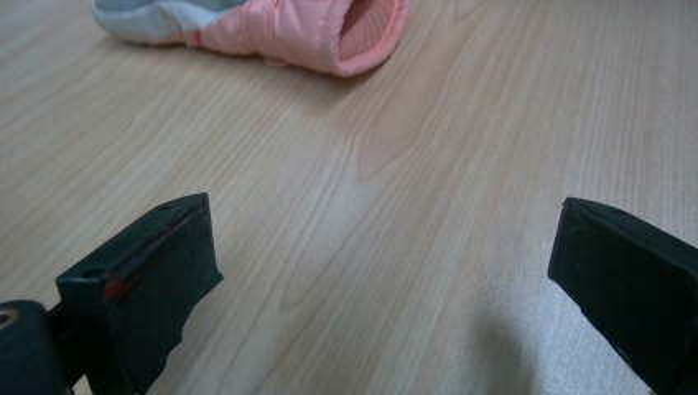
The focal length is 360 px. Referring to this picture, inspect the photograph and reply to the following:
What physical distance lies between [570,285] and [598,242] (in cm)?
1.5

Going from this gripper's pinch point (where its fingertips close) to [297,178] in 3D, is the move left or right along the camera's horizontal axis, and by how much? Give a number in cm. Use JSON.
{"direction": "left", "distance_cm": 3.2}

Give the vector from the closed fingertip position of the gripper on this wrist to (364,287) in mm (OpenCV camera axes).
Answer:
(-4, 23, 9)

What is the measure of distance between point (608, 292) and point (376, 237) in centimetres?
7.3

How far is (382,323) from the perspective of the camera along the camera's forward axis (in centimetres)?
11.5

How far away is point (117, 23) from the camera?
0.220 m

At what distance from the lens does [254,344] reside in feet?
0.378

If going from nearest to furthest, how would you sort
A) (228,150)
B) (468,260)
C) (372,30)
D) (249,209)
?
1. (468,260)
2. (249,209)
3. (228,150)
4. (372,30)

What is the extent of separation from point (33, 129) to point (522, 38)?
0.272 meters

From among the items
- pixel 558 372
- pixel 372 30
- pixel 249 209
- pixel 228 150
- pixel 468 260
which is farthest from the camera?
pixel 372 30

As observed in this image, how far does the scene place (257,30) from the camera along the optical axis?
7.10 inches

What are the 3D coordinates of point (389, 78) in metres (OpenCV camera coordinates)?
(0.021, -0.063, 0.186)

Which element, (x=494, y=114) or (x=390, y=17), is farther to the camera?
(x=390, y=17)

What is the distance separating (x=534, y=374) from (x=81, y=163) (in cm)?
20.9

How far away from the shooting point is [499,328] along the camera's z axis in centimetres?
11.0

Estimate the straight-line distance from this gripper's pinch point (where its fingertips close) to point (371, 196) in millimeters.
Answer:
32

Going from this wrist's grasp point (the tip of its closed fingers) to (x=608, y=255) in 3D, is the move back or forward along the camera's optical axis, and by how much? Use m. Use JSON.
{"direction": "back", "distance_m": 0.039}

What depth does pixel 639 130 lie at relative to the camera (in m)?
0.150

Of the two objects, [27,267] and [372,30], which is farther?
[372,30]

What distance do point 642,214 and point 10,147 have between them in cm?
29.1

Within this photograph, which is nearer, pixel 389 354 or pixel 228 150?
pixel 389 354

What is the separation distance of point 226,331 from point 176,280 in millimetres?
55

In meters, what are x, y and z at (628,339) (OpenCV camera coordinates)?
(0.056, 0.029, 0.072)

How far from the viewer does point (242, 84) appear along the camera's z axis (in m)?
0.196

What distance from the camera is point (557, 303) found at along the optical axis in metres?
0.113

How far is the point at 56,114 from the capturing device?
0.654ft

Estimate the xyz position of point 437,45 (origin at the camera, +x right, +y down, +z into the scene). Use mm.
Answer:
(49, -85, 199)
